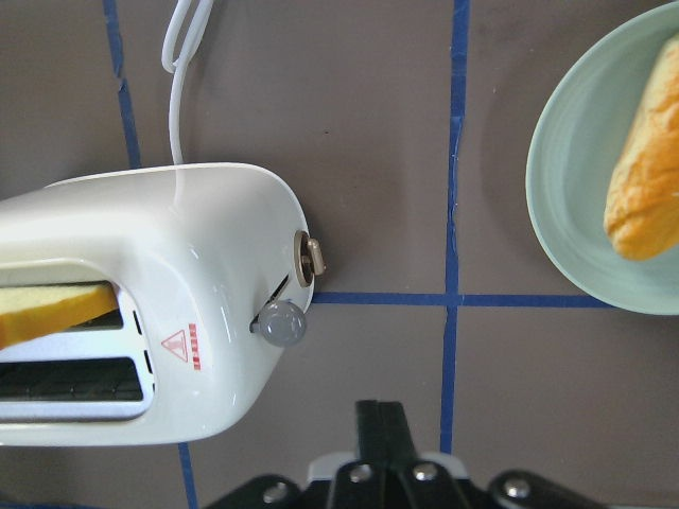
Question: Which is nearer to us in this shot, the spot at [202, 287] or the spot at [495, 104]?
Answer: the spot at [202, 287]

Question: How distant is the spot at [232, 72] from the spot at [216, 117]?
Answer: 34mm

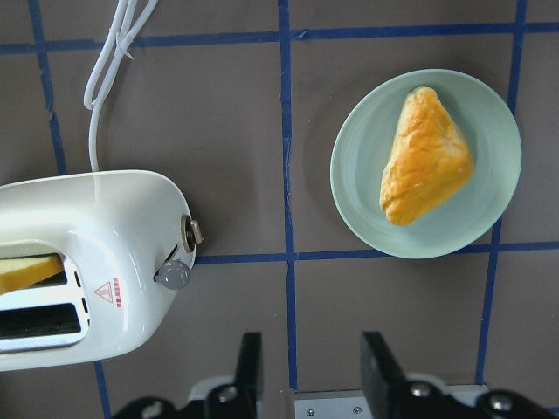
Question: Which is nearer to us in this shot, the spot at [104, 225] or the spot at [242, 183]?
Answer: the spot at [104, 225]

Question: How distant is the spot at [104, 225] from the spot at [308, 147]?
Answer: 224mm

